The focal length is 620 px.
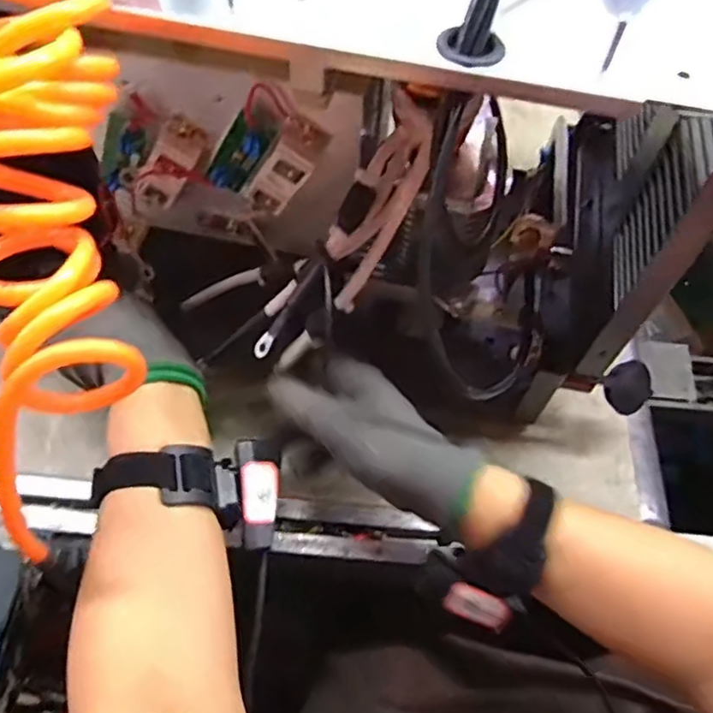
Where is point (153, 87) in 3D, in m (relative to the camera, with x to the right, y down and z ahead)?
(-0.127, -0.168, 0.391)

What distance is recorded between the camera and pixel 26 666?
0.408m

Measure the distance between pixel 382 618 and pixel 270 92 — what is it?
42.1 centimetres

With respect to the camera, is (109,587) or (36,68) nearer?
(36,68)

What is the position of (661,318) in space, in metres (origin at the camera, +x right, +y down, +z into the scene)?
(0.578, -0.071, 1.173)

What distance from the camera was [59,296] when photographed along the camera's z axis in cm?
24.0

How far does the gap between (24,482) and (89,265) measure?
0.933ft

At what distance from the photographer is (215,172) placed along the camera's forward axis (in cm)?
40.9

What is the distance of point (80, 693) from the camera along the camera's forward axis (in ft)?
0.944

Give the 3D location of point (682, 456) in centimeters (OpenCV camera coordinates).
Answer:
(70.5, 21.7, 133.2)

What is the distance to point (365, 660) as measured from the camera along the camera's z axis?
1.713 feet

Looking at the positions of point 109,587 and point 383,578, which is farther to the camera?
point 383,578

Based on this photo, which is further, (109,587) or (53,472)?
(53,472)

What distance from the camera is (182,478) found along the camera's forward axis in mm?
346

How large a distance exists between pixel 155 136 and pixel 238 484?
0.754 feet

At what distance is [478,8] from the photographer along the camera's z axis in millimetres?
261

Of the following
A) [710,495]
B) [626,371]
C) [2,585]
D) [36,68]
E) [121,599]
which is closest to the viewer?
[36,68]

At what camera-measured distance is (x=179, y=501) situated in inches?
13.39

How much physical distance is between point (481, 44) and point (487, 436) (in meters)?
0.306

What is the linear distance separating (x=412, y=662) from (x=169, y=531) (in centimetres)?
29.1

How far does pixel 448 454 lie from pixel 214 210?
248 mm

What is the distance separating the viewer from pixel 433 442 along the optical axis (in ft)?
1.190

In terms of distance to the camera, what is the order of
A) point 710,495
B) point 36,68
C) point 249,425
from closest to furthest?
1. point 36,68
2. point 249,425
3. point 710,495
